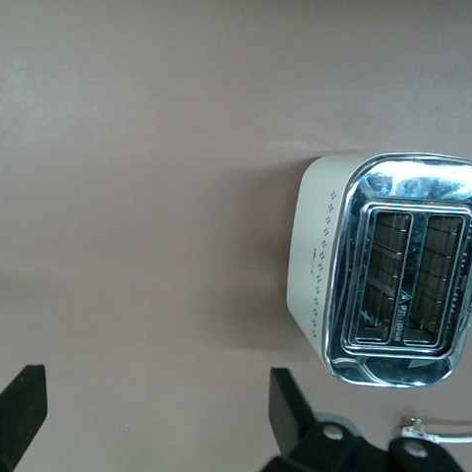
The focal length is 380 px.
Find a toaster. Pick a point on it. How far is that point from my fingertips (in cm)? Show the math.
Where the fingertips would meet: pixel (161, 376), depth ≈ 16.4 cm
Toaster: pixel (390, 238), depth ≈ 39.0 cm
Ahead = object depth − fingertip depth = 39.0 − 16.4 = 22.6 cm
Right of the fingertips ≈ 22.2 cm
Down from the fingertips ≈ -5.9 cm
Total distance = √(ahead² + right² + down²) = √(22.6² + 22.2² + (-5.9)²) = 32.2 cm
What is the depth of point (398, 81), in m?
0.513
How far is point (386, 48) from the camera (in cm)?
50.5
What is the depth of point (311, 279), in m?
0.443
